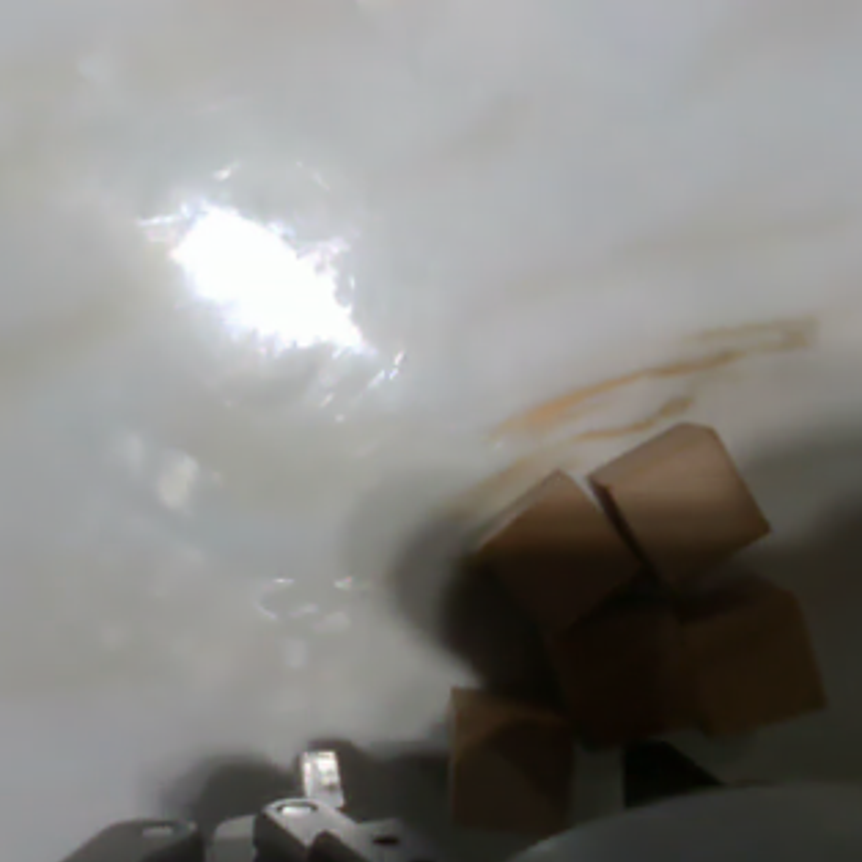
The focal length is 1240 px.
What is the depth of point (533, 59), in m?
0.22
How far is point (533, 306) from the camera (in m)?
0.22
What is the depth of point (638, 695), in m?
0.21
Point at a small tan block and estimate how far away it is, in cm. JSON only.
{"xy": [671, 487], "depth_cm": 20.5}
